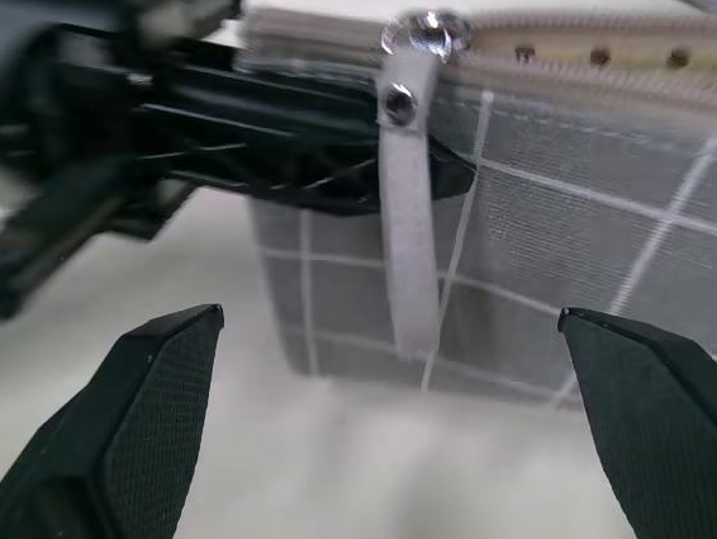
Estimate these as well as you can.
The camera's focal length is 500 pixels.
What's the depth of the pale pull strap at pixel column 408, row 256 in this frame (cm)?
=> 11.3 cm
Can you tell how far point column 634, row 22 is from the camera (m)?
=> 0.121 m
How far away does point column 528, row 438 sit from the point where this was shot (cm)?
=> 20.1 cm
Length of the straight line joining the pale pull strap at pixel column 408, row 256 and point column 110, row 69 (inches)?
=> 3.0 in
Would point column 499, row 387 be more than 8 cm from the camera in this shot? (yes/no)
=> yes
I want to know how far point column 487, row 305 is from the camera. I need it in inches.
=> 6.4 in
